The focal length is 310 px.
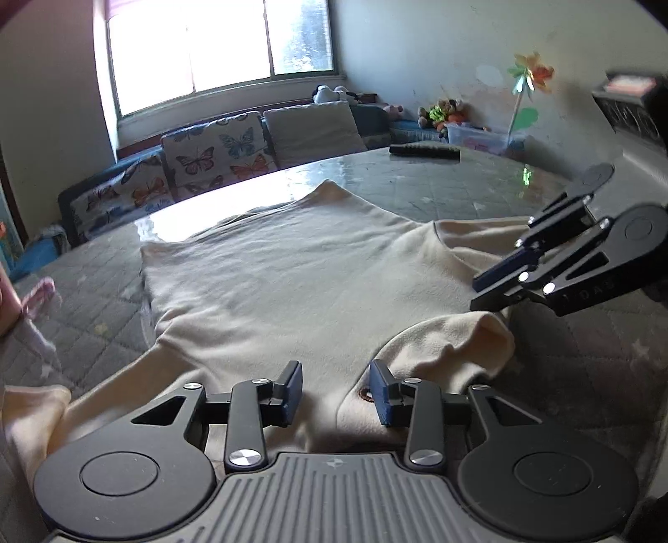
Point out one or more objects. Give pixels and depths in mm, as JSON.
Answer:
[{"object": "round table", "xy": [439, 188], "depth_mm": 447}, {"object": "dark remote", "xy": [424, 151], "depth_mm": 633}]

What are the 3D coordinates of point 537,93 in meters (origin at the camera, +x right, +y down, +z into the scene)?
(1.043, -1.037, 1.105)

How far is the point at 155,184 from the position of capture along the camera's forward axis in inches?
56.43

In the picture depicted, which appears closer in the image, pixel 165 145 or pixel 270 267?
pixel 270 267

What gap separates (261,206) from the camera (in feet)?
1.421

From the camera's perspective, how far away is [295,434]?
0.140 metres

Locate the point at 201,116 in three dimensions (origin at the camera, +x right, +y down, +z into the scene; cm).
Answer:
(-109.7, -142.9, 204.2)

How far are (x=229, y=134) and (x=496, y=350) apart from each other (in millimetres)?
1825

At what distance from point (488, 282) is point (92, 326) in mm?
363

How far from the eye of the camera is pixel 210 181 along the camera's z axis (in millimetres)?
1569

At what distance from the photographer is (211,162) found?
5.075ft

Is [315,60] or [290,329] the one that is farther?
[315,60]

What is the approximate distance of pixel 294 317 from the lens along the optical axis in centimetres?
23.1

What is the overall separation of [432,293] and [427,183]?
0.301 meters

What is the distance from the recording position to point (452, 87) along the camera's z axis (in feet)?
5.377

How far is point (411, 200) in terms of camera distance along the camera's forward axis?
40.9cm

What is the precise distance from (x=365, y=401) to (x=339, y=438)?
0.075 ft

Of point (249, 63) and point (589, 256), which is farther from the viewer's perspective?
point (249, 63)
